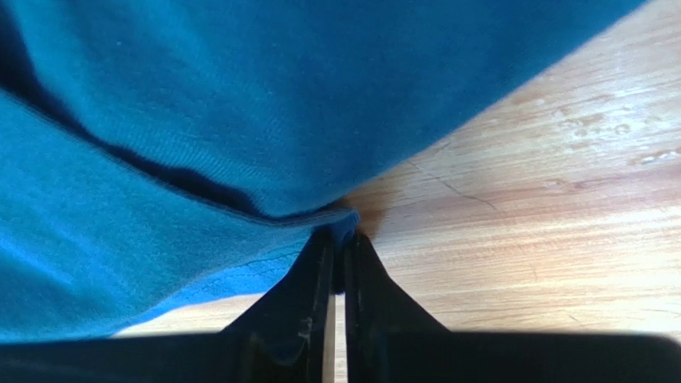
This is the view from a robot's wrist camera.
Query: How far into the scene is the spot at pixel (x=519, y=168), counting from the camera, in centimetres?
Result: 11.5 centimetres
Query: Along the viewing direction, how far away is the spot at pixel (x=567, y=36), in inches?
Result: 3.3 inches
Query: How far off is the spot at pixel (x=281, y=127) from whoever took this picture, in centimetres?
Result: 10.6 centimetres
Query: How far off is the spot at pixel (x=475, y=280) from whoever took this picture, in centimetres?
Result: 16.1 centimetres
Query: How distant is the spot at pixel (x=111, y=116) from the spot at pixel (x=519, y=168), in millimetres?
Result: 89 millimetres
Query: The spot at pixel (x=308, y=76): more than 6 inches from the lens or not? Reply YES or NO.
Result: NO
